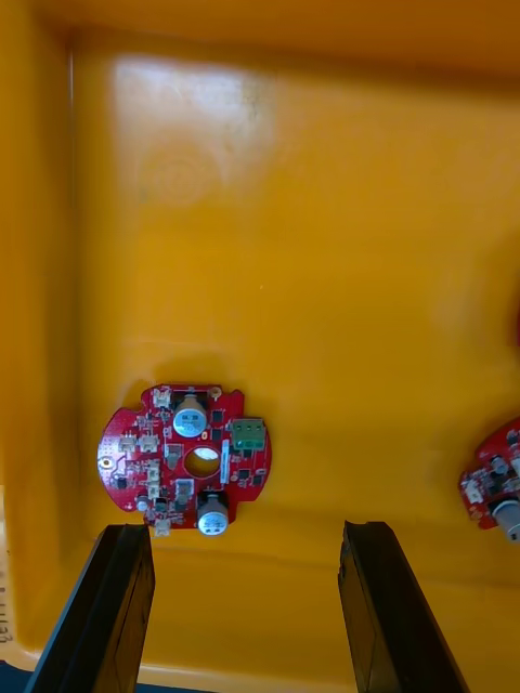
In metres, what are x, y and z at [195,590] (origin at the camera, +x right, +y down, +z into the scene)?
(-0.031, 0.145, 0.241)

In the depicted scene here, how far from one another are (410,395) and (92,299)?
0.543 feet

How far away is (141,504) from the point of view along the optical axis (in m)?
0.227

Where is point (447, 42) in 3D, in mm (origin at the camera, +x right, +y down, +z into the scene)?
(71, -104, 150)

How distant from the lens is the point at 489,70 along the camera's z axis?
0.163 metres

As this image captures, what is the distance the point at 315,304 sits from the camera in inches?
8.00

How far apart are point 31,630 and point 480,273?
0.283m

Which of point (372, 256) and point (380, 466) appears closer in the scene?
point (372, 256)

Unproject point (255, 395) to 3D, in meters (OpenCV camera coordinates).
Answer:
(0.003, 0.031, 0.220)

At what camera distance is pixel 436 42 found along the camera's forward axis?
0.493 ft

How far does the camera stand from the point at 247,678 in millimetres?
212

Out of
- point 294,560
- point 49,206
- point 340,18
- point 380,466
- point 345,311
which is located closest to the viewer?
point 340,18

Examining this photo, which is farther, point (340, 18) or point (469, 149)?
point (469, 149)

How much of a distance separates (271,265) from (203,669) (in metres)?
0.205

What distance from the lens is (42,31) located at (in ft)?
0.517

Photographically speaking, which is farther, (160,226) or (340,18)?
(160,226)

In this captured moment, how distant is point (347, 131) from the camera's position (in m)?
0.179

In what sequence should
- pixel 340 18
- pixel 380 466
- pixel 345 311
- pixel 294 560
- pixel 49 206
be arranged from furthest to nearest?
pixel 294 560
pixel 380 466
pixel 345 311
pixel 49 206
pixel 340 18

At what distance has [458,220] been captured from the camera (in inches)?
7.42

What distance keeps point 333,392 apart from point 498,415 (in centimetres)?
8.8

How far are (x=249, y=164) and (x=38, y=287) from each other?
106 millimetres

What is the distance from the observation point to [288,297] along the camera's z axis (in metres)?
0.202

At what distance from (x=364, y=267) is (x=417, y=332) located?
42mm
